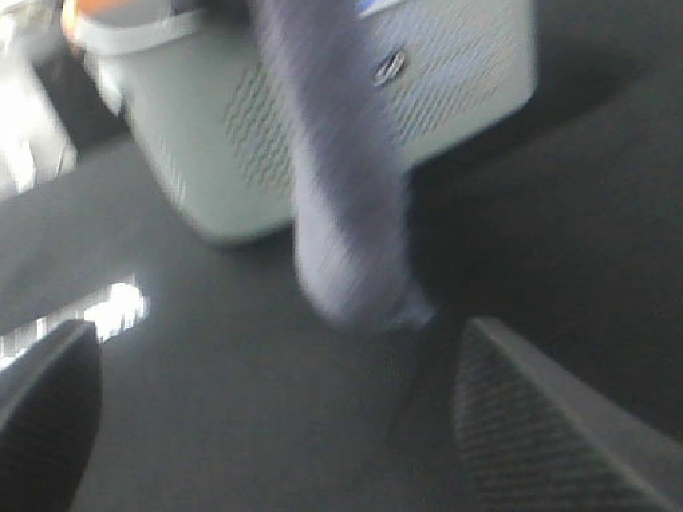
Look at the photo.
- What's the approach distance from the fingertips to the towel at pixel (331, 122) (metres)? Tell me briefly.
- 0.095 metres along the approach axis.
- How far to the left or right of where the gripper is pointing is the towel at pixel (331, 122) (metres)? Answer in a sentence.
- It comes to 0.018 metres right.
- vertical offset, wrist-cam image, gripper line to the towel at pixel (331, 122)
I need it in metres. Tell me briefly.
- 0.020 metres up.
